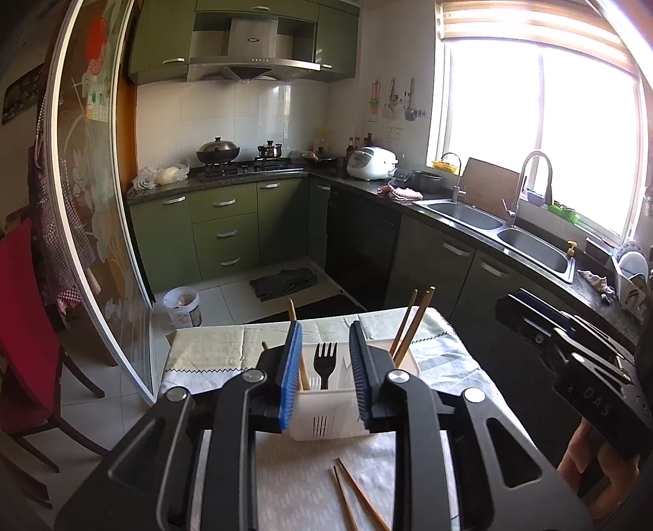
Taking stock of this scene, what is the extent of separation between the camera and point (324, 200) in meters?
1.660

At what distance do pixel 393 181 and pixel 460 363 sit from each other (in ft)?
4.353

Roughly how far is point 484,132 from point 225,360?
1733 mm

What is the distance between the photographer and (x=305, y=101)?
77.04 inches

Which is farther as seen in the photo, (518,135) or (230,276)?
(230,276)

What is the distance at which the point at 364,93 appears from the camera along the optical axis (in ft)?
5.624

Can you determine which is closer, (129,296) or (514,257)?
(514,257)

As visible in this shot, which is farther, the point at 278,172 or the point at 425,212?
the point at 278,172

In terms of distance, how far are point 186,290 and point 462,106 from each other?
2.180 metres

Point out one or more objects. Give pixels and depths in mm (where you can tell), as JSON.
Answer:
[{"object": "glass sliding door", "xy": [94, 195]}, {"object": "red chair", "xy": [21, 334]}, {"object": "white bin", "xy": [183, 306]}, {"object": "white slotted utensil caddy", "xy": [327, 415], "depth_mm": 247}, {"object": "sink", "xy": [531, 248], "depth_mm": 884}, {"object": "cloth-covered table", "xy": [212, 347], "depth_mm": 437}]

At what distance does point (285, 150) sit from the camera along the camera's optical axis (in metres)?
2.094

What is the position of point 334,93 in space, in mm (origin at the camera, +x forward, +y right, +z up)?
(1956, 90, 1642)

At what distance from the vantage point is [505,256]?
71.8 centimetres

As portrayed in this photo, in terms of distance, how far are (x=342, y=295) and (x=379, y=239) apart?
0.617 meters

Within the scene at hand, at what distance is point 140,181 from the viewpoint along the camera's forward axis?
129.2 cm

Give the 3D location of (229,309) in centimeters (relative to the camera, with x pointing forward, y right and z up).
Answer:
(160.4, -64.5, -27.8)

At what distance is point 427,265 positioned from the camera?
3.459ft

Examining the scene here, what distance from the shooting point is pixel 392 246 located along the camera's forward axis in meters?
1.217
